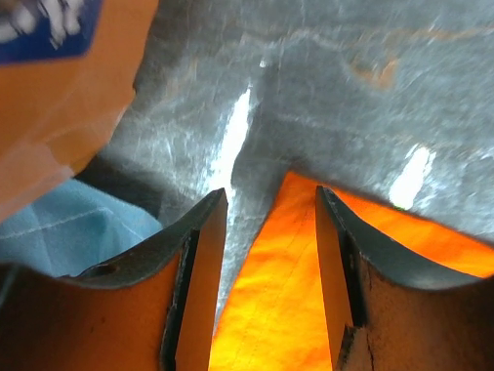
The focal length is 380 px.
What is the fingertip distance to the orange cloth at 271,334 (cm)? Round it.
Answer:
7 centimetres
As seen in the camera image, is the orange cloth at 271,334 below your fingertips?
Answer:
yes
